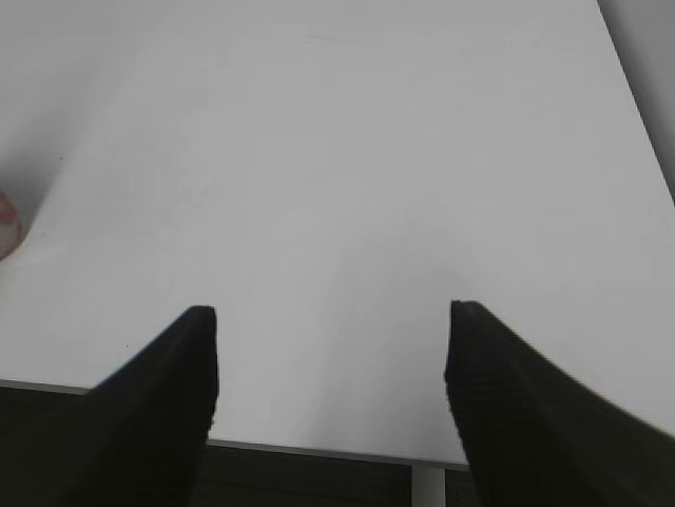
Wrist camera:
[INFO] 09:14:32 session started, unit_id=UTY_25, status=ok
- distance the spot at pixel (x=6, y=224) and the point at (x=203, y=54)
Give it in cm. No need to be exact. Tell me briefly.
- Somewhere around 27 centimeters.
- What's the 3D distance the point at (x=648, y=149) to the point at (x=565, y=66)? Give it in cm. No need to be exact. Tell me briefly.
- The distance is about 13 centimeters.
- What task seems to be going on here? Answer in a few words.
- Unclear, perhaps moving over a table
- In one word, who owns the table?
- Unknown
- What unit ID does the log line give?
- The unit ID in the log line is UTY_25.
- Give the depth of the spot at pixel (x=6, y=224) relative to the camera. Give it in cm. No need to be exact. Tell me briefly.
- 40 centimeters.
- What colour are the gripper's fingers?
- The gripper's fingers are black.
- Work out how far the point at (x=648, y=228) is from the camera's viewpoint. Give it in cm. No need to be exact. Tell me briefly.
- That's 43 centimeters.
